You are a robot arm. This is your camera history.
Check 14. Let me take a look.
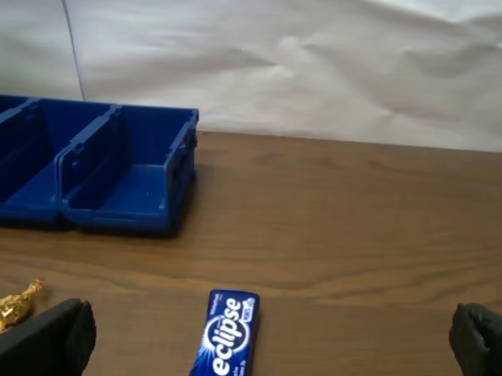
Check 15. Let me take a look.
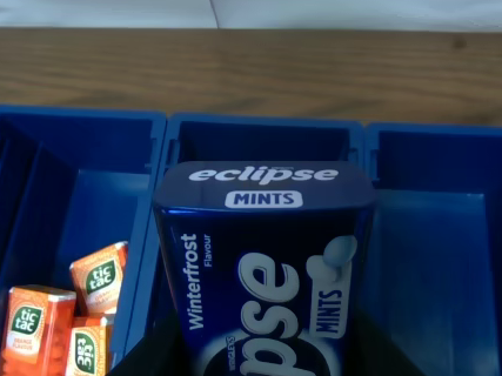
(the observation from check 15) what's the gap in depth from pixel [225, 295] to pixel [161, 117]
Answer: About 14.1 cm
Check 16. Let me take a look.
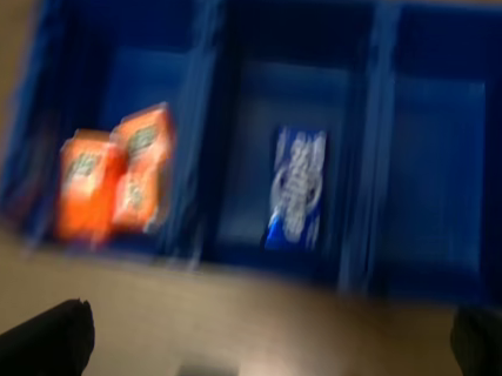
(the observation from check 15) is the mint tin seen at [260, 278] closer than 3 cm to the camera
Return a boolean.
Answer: False
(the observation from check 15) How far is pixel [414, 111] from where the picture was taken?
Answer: About 27.9 cm
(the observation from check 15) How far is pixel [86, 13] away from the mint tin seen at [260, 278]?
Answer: About 32.6 cm
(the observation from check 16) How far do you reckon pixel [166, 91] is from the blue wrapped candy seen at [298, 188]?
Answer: About 12.9 cm
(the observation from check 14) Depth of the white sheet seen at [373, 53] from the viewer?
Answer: About 53.8 cm
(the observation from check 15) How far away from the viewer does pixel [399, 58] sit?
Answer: About 29.5 cm
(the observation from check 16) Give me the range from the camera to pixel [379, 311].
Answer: About 25.7 cm
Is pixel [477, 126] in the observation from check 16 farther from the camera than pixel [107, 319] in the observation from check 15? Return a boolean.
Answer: True
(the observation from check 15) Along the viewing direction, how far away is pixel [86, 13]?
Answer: About 31.7 cm
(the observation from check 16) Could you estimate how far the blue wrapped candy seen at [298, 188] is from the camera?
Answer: About 24.4 cm
